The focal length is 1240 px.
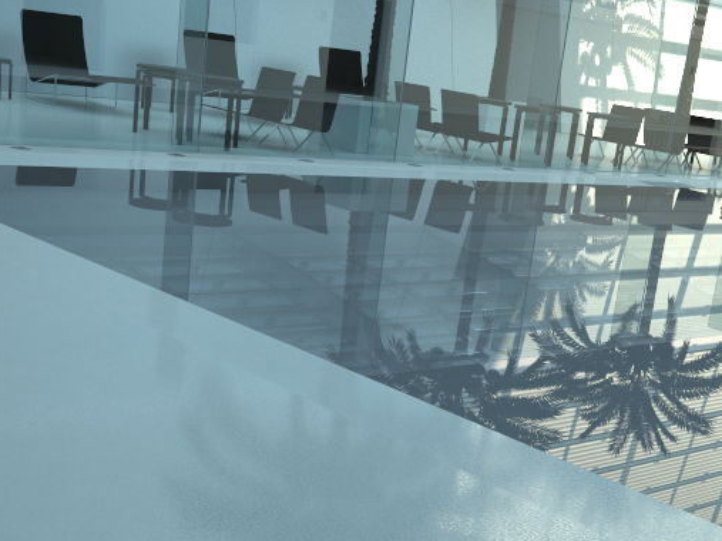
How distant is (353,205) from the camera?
11.5 meters

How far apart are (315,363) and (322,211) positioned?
16.8 feet

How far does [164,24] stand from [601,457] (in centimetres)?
927

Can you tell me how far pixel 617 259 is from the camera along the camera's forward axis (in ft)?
33.6

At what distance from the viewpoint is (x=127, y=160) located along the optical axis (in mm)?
12505

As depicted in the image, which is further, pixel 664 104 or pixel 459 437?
pixel 664 104

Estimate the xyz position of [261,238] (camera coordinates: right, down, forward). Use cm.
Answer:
(-71, -22, 912)

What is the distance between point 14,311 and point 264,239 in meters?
3.24

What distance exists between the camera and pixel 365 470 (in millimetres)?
4330

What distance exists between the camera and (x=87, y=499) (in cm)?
380

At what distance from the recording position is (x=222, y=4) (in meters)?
13.5

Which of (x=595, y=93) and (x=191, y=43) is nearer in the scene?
(x=191, y=43)

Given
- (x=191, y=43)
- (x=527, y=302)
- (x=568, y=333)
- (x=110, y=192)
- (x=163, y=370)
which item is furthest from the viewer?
(x=191, y=43)

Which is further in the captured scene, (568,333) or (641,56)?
(641,56)

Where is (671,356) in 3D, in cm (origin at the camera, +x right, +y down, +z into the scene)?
(175, 48, 691)

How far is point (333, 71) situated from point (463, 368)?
899cm

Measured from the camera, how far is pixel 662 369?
6.57 m

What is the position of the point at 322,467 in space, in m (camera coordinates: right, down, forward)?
(-0.13, 0.69, 4.31)

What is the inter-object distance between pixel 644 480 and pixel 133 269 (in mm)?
3786

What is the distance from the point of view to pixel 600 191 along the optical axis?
51.6 feet

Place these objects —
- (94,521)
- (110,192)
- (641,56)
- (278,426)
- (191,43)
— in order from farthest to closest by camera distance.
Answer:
(641,56) → (191,43) → (110,192) → (278,426) → (94,521)

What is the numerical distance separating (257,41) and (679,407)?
9.01 metres

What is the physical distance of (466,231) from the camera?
10.8 m
